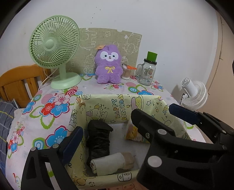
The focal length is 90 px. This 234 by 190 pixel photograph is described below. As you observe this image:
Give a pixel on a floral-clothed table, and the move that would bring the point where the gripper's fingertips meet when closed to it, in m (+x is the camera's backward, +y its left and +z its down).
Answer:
(48, 102), offset (-0.139, 0.266, -0.034)

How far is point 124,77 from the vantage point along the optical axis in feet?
1.623

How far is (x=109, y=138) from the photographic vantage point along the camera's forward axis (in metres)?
0.196

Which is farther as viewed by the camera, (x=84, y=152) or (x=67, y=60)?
(x=67, y=60)

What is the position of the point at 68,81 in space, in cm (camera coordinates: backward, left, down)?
(-36.5, 22.9, -9.5)

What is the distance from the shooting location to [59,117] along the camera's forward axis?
231 mm

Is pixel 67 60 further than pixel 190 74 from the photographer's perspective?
No

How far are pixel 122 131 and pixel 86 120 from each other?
9.1 cm

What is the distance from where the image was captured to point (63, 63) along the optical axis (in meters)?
0.282

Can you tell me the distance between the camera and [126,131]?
0.633 ft

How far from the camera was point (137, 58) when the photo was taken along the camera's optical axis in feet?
1.689

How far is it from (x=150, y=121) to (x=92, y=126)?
13.5cm

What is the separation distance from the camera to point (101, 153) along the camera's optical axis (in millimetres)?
145

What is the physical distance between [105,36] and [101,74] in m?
0.238

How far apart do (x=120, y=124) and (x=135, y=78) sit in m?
0.370

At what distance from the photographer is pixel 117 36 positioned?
1.343ft

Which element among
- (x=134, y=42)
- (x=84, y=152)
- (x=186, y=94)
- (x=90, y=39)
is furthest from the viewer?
(x=186, y=94)

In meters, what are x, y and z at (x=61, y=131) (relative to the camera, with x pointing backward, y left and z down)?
(-0.196, 0.151, 0.078)
